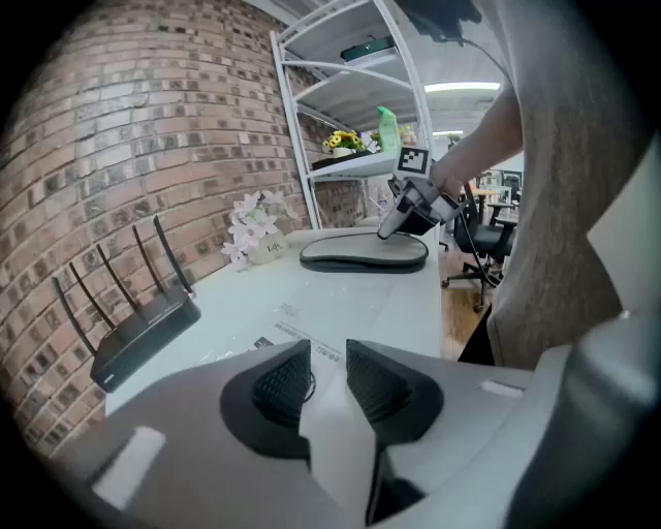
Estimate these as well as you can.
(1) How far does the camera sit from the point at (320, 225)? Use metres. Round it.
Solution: Depth: 0.84 m.
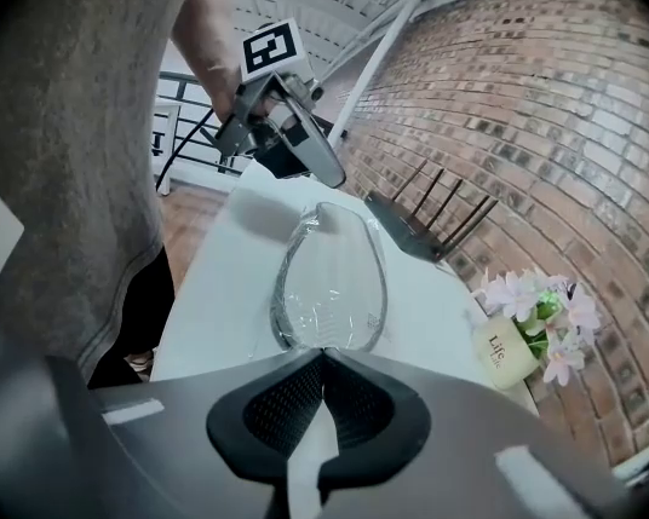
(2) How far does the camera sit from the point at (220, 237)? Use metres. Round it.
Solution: Depth: 0.18 m.
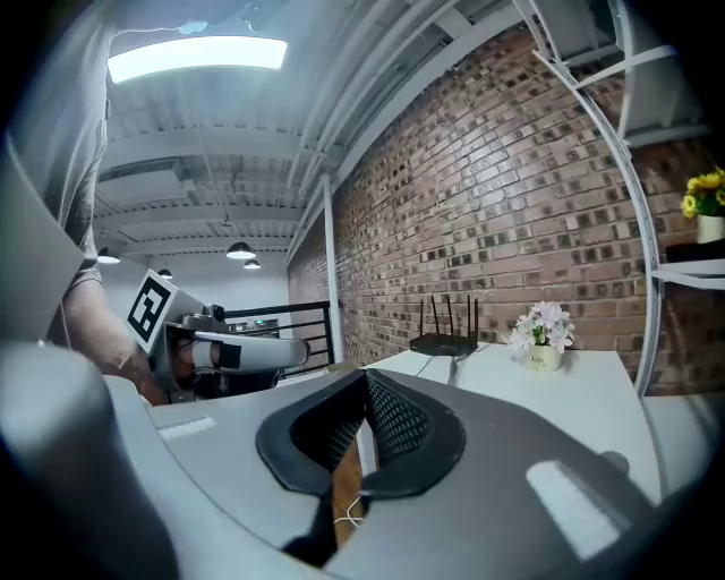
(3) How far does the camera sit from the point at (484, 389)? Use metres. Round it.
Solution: Depth: 0.36 m.
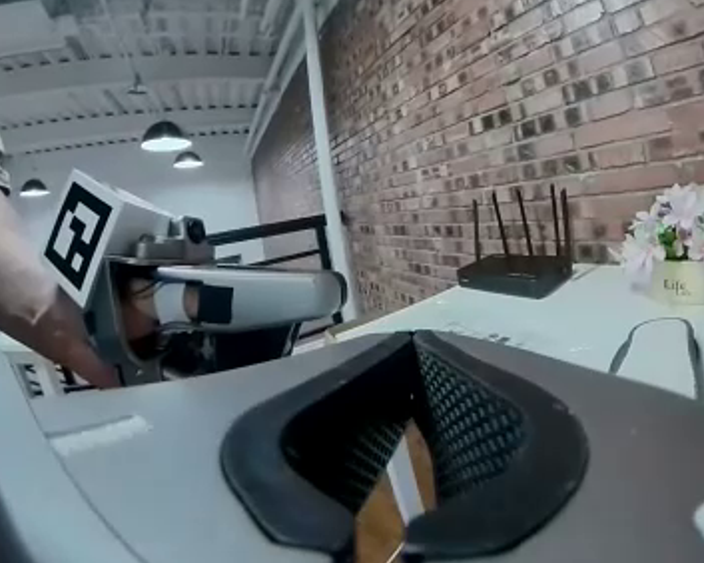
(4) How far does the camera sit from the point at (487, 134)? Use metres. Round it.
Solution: Depth: 0.81 m.
